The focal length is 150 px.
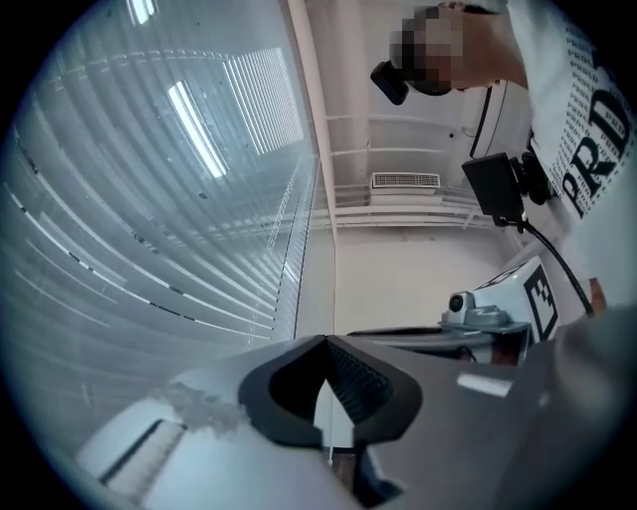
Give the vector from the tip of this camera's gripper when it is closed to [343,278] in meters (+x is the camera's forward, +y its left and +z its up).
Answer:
(1.854, -0.310, -0.249)

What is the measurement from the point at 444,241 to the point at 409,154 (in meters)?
1.482

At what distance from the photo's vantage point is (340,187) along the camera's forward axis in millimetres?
2105

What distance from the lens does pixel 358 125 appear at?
4.907 ft

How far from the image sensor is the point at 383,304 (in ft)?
5.658

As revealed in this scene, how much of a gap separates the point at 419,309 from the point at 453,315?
1972 mm

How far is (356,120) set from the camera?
144.7 cm

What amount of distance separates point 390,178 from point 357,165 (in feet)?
1.798

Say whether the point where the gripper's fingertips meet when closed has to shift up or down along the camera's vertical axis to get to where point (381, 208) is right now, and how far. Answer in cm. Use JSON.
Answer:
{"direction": "up", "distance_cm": 67.0}

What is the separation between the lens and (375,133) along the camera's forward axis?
5.126 feet

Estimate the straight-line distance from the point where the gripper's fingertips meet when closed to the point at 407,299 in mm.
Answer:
2007

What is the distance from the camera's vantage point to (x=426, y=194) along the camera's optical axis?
1.751 meters

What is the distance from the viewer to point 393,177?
65.27 inches

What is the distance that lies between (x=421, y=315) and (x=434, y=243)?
3.992 ft

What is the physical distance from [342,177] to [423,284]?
1916 mm

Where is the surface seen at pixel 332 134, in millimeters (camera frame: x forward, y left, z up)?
(1625, -167, 1556)

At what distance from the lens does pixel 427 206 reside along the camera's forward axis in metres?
1.785

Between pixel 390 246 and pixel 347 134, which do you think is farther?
pixel 390 246

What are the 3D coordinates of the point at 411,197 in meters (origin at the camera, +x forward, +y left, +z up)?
(1.774, -1.237, 0.785)

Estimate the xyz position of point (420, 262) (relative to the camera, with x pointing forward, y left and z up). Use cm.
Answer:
(195.1, -146.5, -9.9)

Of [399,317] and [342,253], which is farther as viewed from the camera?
[342,253]

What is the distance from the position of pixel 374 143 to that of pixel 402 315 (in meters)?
2.234

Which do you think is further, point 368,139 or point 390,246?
point 390,246

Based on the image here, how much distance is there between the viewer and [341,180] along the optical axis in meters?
2.150
